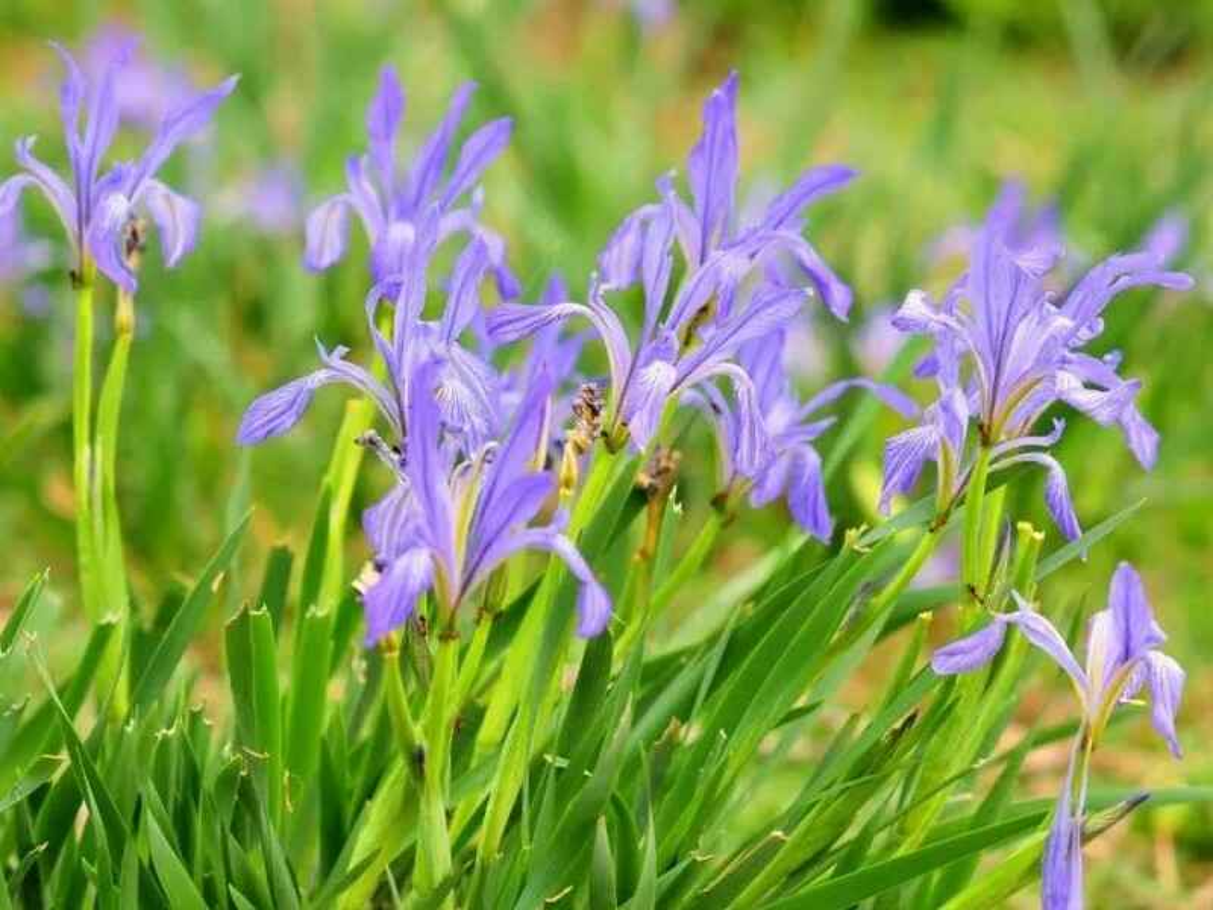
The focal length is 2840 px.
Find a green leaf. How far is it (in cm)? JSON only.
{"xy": [185, 624], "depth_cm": 61.1}
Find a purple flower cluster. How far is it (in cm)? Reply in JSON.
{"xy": [1021, 361], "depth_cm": 56.1}
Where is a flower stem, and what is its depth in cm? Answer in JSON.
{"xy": [109, 501], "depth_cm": 63.8}
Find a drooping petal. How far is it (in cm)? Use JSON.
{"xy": [868, 385], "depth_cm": 62.3}
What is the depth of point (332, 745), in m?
0.63
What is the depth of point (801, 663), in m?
0.59
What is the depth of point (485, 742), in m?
0.61
